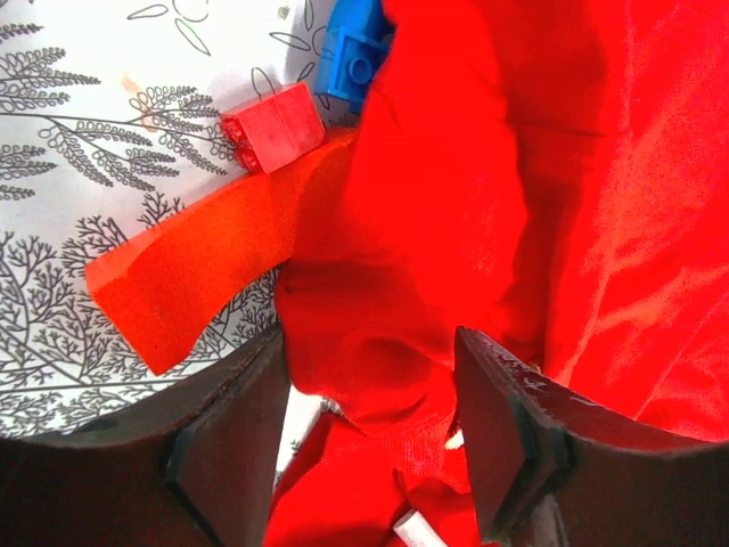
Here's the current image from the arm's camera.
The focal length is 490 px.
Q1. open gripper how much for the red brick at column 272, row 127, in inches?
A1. 0.9 in

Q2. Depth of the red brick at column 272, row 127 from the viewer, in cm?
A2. 11.9 cm

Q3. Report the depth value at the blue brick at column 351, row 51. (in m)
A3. 0.122 m

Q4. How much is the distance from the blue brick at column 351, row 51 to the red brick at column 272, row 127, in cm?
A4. 2.8 cm

